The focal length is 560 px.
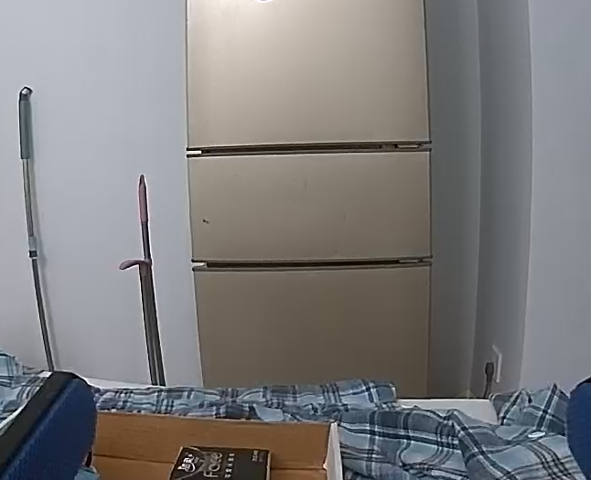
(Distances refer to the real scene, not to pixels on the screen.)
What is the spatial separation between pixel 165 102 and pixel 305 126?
2.271ft

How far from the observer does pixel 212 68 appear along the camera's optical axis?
3.834ft

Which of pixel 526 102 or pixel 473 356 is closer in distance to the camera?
pixel 526 102

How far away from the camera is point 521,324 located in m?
1.323

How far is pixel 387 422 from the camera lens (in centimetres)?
42.5

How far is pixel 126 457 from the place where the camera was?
0.397 meters

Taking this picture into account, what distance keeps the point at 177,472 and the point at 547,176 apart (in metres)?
1.150

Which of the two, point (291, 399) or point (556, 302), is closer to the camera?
point (291, 399)

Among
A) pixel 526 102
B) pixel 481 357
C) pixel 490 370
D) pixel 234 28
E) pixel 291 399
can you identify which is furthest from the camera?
pixel 481 357

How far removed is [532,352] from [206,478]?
116.8 centimetres

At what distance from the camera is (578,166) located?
1.220 m

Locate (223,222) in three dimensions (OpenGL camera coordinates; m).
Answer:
(-0.157, 0.037, -1.224)

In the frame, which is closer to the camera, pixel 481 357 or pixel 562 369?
pixel 562 369

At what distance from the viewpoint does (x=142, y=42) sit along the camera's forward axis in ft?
5.459

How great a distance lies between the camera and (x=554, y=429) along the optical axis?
0.396 metres

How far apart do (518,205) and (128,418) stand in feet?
3.916

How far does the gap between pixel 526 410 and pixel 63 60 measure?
1751 mm

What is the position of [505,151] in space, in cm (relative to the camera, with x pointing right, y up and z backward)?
(56.0, 23.5, -142.0)

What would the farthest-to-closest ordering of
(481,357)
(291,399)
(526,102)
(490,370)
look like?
1. (481,357)
2. (490,370)
3. (526,102)
4. (291,399)

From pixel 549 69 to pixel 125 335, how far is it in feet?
4.954

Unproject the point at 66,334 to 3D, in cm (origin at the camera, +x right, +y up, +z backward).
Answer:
(-80.1, -33.3, -183.7)

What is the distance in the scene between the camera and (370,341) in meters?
1.243

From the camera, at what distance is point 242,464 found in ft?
1.192
